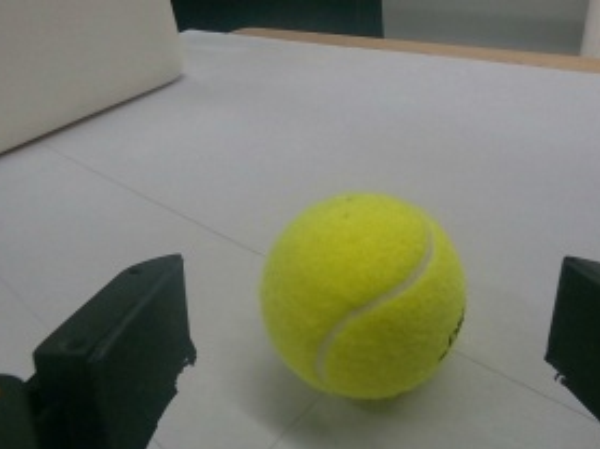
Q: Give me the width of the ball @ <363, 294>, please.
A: 6.2 centimeters or so.
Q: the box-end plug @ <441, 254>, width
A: I can't spot any box-end plug.
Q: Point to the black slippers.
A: I can't see the black slippers here.
